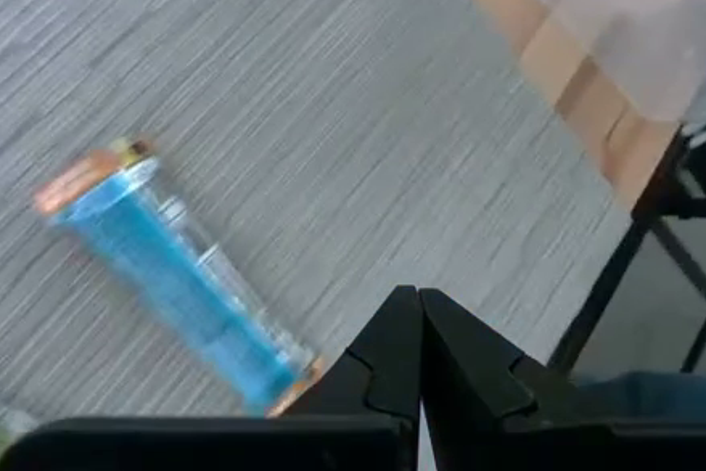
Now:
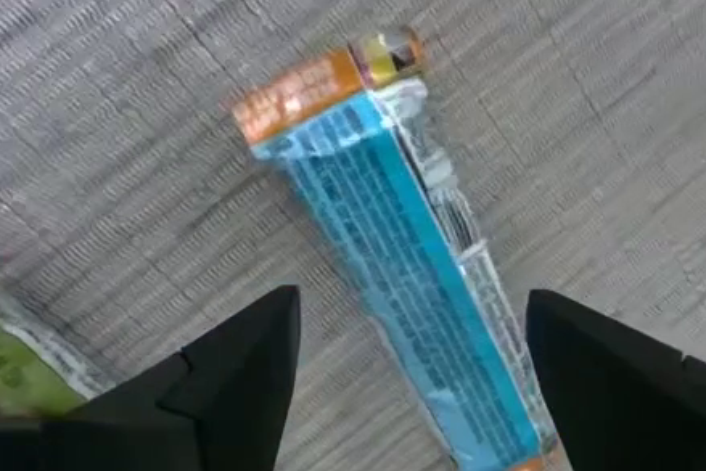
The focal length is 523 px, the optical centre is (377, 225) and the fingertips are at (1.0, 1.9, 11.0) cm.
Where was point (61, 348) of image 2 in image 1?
out of view
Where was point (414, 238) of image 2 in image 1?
[167, 251]
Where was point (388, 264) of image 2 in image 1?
[152, 272]
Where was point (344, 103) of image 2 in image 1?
[107, 180]
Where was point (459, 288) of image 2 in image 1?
[205, 276]
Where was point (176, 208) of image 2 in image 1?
[3, 267]
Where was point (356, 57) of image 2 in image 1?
[110, 152]
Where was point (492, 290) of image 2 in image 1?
[231, 274]
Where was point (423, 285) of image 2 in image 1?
[181, 279]
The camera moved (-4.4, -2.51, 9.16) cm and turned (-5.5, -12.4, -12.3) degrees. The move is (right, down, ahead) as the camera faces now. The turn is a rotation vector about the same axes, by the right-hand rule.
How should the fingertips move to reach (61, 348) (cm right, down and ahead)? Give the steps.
Match in image 1: out of view, so can't triangulate
Estimated depth ≈ 11.3 cm
Right of the camera = (x - centre x) * depth / focal length = (61 - 377) * 11.3 / 523 = -6.8 cm
Down from the camera = (y - centre y) * depth / focal length = (348 - 225) * 11.3 / 523 = 2.7 cm
Offset = (right, down, depth) - fingertips = (-6.8, 2.7, 11.3) - (1.0, 1.9, 11.0) = (-7.8, 0.8, 0.3) cm
Between the fingers? no
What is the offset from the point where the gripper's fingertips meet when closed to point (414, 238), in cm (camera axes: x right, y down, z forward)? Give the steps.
Match in image 1: (167, 251)
Lens distortion: small
Corrected for the turn = (167, 251) rotated by (5.5, 12.4, 12.3) degrees = (293, 170)
Parallax in x = 293 - 414 = -121 px
Pixels from centre = 293 - 377 = -84 px
Depth = (focal length * move right - pixels from centre * move ahead) / parallax = (523 * (-4.4) - (-84) * 9.16) / (-121) = (-2301.2 - (-769.44)) / (-121) = -1531.76 / (-121) = 12.7 cm
Right of the camera = (x - centre x) * depth / focal length = (414 - 377) * 12.7 / 523 = 0.9 cm
Down from the camera = (y - centre y) * depth / focal length = (238 - 225) * 12.7 / 523 = 0.3 cm
Offset = (right, down, depth) - fingertips = (0.9, 0.3, 12.7) - (1.0, 1.9, 11.0) = (-0.1, -1.6, 1.7) cm
Between the fingers? no
